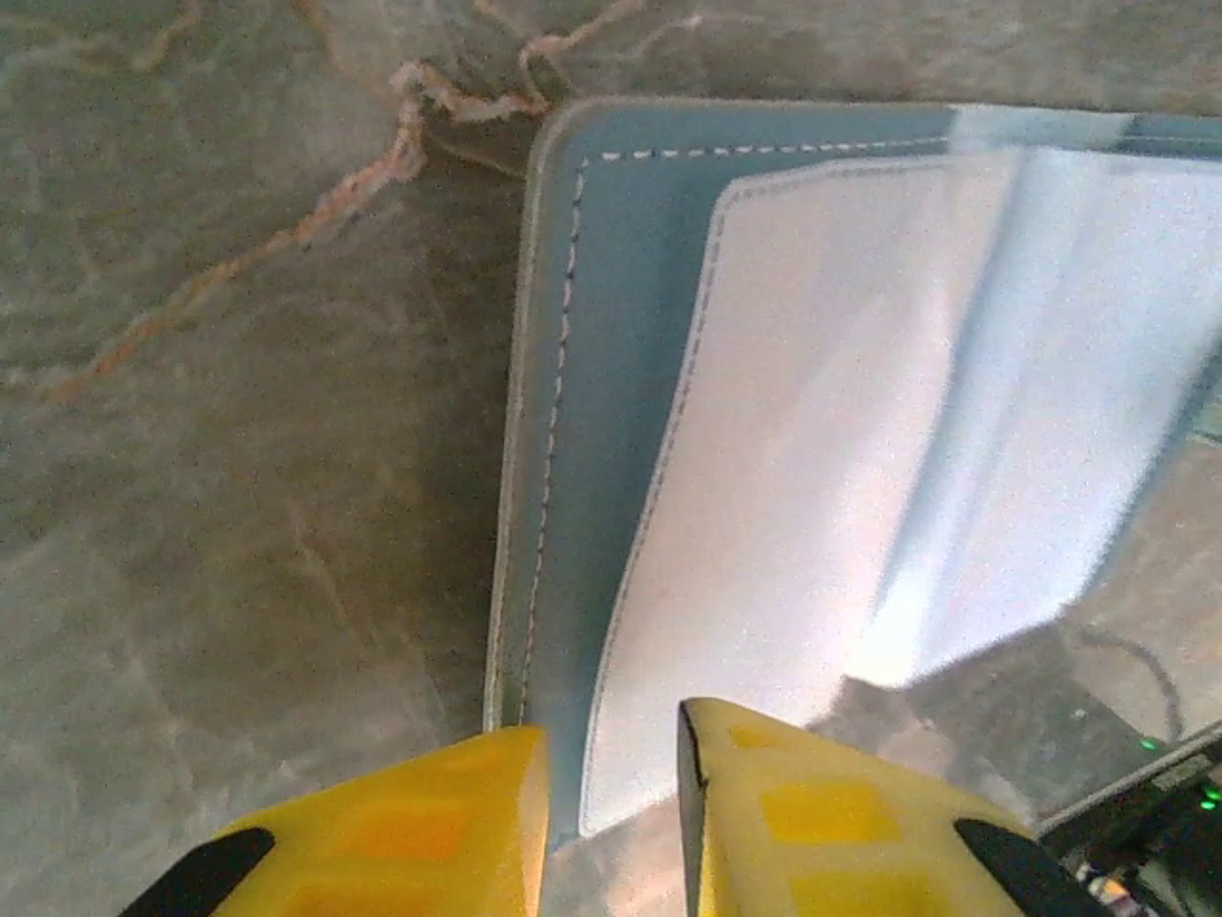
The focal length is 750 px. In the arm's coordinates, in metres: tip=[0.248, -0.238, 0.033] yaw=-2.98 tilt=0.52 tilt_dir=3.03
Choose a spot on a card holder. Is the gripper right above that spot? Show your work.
Card holder: at (802, 404)
Where the gripper would land: (551, 646)
Error right in the image ≈ 0.037 m
Error up in the image ≈ 0.030 m
Image right, in the arm's axes = (cos(yaw), sin(yaw)) = (cos(-2.98), sin(-2.98)) = (-0.987, -0.161)
Image up, in the arm's axes = (-sin(yaw), cos(yaw)) = (0.161, -0.987)
Move = error right × image right + error up × image up = 0.037 × (-0.987, -0.161) + 0.030 × (0.161, -0.987) = (-0.032, -0.036) m
Goal = tip + move = (0.248, -0.238) + (-0.032, -0.036) = (0.216, -0.274) m
Length of the move = √((-0.032)² + (-0.036)²) = 0.048 m
Lined up (within 0.02 m)? 0.048 ≥ 0.02, so no
